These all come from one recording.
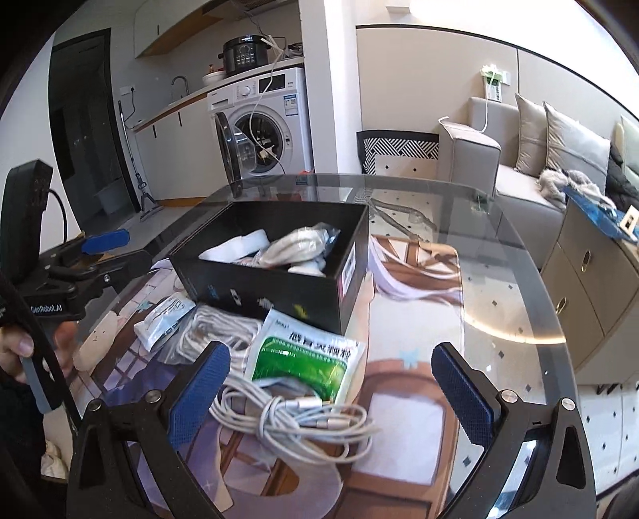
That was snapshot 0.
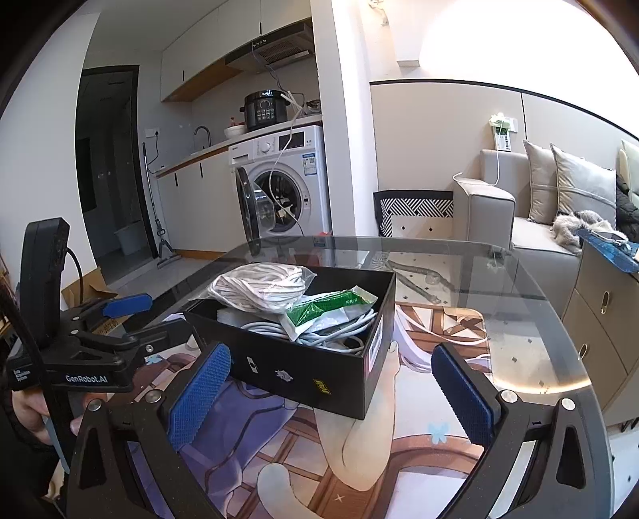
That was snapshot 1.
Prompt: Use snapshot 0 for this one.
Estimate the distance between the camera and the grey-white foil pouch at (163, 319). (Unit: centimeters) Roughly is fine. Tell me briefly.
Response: About 22 centimeters from the camera.

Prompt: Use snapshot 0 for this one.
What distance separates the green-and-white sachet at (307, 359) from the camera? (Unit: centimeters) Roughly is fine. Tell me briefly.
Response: Close to 17 centimeters.

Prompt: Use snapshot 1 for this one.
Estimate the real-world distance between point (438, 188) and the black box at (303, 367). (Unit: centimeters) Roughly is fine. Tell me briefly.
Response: Estimated: 160 centimeters.

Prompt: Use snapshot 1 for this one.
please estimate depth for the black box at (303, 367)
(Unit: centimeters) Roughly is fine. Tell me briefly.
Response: 16 centimeters or so.

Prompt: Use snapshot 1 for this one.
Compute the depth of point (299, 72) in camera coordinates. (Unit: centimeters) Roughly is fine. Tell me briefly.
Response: Estimated at 137 centimeters.

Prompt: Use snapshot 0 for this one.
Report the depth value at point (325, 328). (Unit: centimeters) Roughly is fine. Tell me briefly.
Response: Roughly 20 centimeters.

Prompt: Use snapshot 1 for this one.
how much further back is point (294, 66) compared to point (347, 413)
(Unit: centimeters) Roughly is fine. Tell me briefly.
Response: Roughly 119 centimeters farther from the camera.

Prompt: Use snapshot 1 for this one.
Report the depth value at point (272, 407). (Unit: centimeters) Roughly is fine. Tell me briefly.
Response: Its depth is about 19 centimeters.

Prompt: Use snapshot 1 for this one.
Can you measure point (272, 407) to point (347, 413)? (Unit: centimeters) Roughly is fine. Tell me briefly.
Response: approx 7 centimeters

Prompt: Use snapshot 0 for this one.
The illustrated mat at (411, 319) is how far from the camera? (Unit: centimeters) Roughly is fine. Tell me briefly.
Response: 22 centimeters or so.

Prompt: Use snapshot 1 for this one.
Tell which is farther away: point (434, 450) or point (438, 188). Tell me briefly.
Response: It's point (438, 188).

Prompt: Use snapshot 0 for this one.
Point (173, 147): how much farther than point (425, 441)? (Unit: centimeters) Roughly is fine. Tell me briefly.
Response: My estimate is 129 centimeters.

